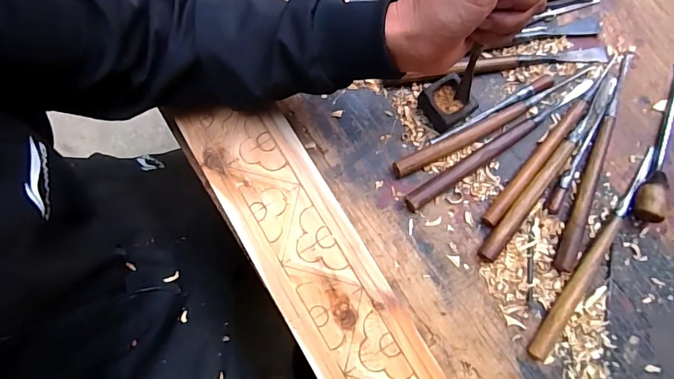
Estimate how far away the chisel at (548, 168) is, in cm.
42.0
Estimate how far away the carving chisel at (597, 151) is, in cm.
42.2
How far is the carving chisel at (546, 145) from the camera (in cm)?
42.5
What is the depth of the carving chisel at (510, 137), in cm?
42.5
